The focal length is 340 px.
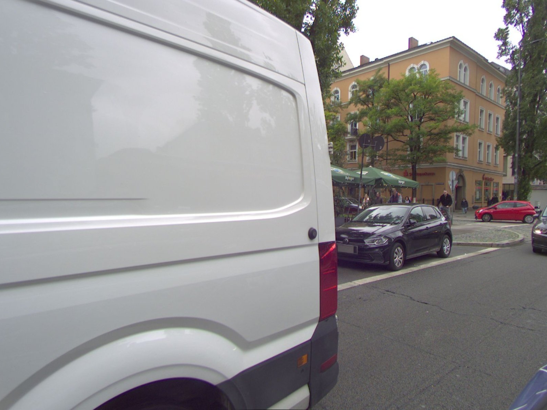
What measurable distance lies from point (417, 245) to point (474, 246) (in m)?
4.47

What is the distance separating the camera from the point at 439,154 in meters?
34.5

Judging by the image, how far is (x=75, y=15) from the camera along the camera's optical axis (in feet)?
3.51

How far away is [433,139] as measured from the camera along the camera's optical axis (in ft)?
101

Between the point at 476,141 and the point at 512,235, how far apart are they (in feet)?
97.7

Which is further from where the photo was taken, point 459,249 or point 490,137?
point 490,137

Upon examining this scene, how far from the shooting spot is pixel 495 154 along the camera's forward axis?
4231 cm

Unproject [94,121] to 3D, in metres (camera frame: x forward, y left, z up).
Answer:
(1.03, 0.54, 0.24)

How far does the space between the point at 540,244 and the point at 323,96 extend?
1089 cm

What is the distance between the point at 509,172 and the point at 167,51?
64010 millimetres

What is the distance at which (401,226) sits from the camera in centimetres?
754

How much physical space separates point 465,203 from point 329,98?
35.4m

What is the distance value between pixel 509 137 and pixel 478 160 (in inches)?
321

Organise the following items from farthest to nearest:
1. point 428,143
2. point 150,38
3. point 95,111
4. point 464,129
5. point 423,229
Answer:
point 428,143
point 464,129
point 423,229
point 150,38
point 95,111

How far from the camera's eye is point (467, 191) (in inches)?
1447

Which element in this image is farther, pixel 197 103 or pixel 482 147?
pixel 482 147

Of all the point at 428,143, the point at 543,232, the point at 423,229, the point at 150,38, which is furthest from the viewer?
the point at 428,143

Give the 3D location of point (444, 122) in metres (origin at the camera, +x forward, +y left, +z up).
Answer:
(34.06, -17.37, 8.08)

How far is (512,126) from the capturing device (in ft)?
97.1

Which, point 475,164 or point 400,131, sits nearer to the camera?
point 400,131

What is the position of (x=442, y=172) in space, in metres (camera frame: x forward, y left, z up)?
(34.24, -17.24, 3.20)

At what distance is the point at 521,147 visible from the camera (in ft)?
96.4

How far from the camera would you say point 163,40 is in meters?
1.17
